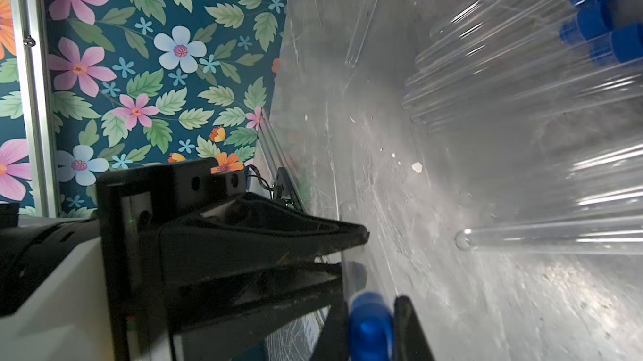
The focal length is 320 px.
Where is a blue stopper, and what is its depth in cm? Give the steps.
Location: (371, 332)
Edge pixels: (348, 338), (393, 338)
Apparent size = 393 - 348 = 45 px
Real size ≈ 1.1 cm
Distance from the camera = focal length * real size / apparent size = 320 * 1.1 / 45 = 7.8 cm
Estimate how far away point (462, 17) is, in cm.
23.4
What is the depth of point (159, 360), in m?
0.128
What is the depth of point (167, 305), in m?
0.127
